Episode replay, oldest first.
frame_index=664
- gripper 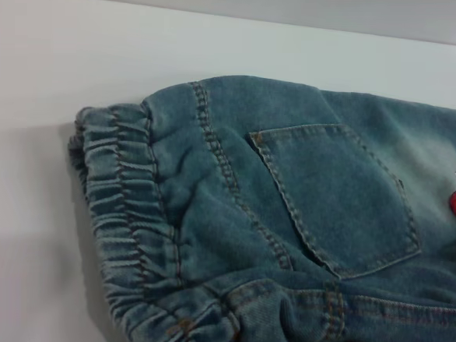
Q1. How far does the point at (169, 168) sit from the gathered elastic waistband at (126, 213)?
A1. 1.7 inches

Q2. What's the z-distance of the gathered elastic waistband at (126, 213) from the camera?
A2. 10.5 inches

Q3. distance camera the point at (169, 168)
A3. 11.7 inches

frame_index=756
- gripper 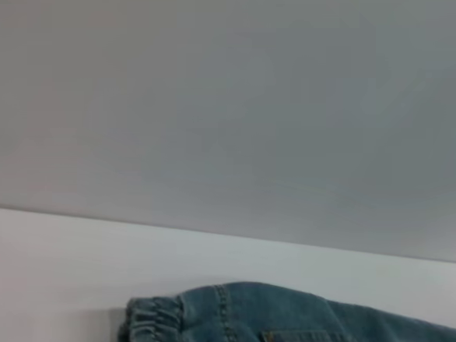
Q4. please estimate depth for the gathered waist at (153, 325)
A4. 14.0 inches

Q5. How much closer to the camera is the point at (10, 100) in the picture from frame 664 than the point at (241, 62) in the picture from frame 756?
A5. 2.5 inches

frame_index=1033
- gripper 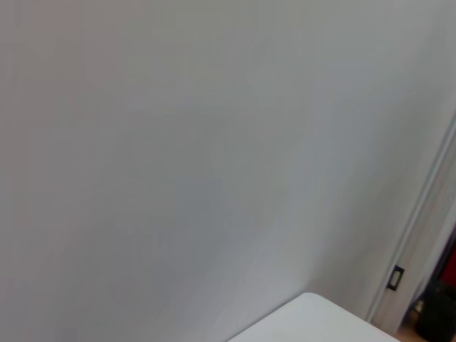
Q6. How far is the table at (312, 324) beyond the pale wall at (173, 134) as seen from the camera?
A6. 14.4 inches

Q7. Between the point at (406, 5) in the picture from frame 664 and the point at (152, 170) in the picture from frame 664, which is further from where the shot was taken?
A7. The point at (406, 5) in the picture from frame 664

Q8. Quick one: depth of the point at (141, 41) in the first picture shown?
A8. 13.7 inches

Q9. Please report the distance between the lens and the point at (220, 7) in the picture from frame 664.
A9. 15.8 inches

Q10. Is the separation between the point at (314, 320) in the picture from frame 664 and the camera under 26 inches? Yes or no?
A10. Yes

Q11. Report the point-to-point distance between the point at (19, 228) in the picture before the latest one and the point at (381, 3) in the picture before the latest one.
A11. 12.4 inches

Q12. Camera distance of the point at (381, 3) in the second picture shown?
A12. 13.3 inches

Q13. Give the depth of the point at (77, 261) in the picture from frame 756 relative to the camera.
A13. 14.6 inches

